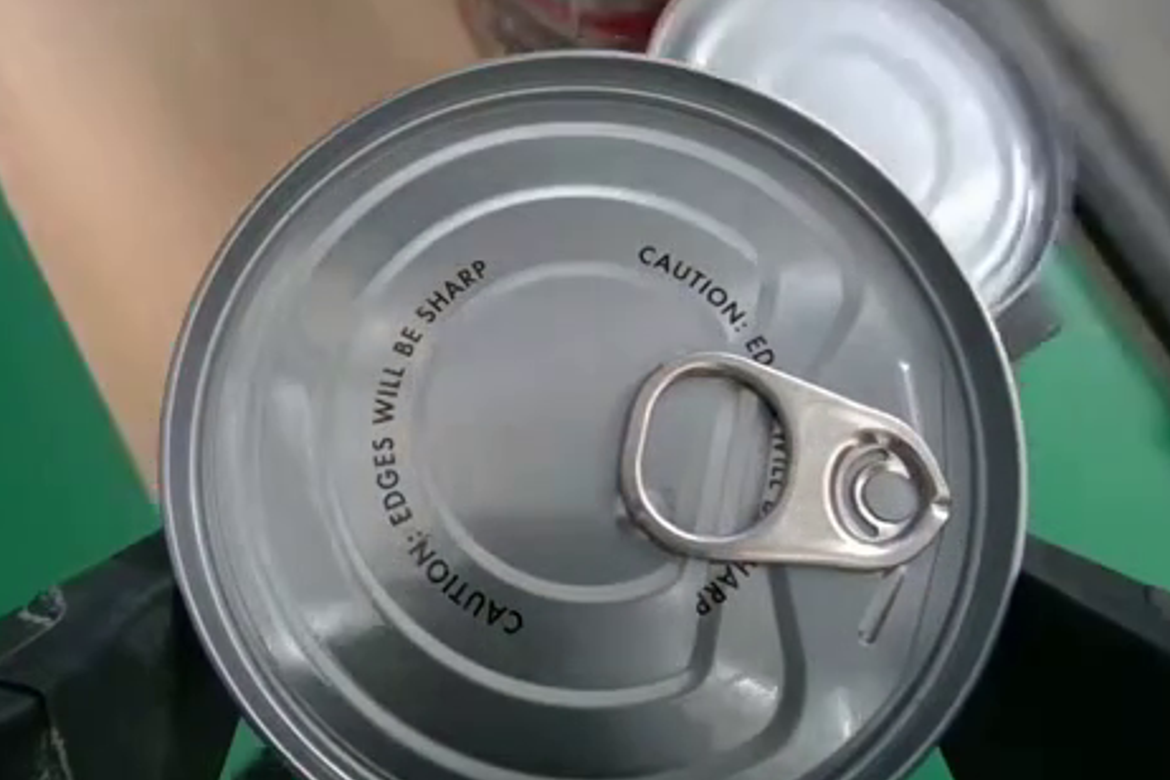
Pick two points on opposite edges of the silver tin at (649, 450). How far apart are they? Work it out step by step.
Real size ≈ 8.2 cm
Edges: (165, 450), (1021, 450)
Size in pixels = 1021 - 165 = 856 px
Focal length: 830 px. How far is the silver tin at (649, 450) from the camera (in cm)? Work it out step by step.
Distance = focal length · real size / size in pixels = 830 · 8.2 / 856 = 8.0 cm
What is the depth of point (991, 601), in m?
0.078
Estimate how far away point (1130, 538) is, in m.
0.351
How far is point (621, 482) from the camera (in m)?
0.077
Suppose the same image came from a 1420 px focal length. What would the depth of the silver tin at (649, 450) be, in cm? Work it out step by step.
Distance = focal length · real size / size in pixels = 1420 · 8.2 / 856 = 13.6 cm
